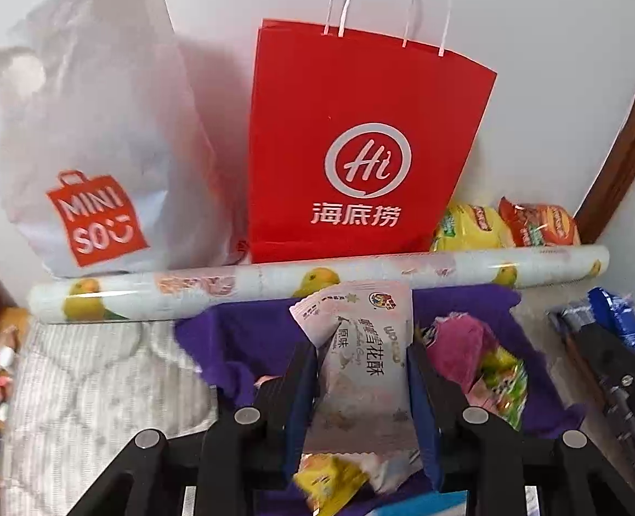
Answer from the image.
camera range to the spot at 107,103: 7.6 inches.
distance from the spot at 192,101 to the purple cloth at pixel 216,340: 8.8 inches.
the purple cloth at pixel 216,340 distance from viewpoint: 11.2 inches.
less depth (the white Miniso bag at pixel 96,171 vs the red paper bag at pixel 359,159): The white Miniso bag.
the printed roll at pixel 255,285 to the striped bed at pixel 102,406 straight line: 7.8 inches.
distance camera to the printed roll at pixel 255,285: 12.6 inches.
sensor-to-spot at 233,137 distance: 15.2 inches.
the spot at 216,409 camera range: 10.7 inches.
